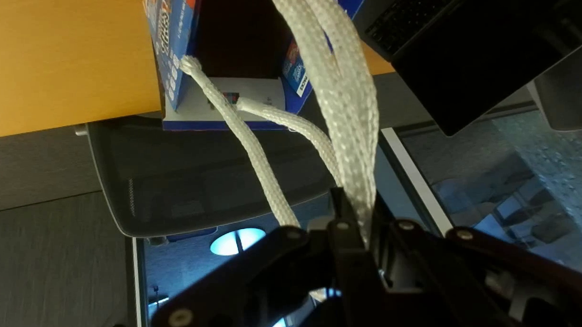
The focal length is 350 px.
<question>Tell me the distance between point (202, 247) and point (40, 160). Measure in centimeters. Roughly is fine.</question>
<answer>Straight line: 164 cm.</answer>
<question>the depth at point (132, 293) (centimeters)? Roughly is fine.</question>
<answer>It's about 204 cm away.</answer>
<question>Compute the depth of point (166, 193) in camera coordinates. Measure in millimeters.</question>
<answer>That's 710 mm.</answer>
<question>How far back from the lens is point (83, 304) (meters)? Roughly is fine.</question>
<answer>Roughly 2.01 m.</answer>
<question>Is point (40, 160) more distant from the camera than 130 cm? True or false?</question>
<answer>True.</answer>
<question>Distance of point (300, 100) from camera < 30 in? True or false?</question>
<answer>True.</answer>
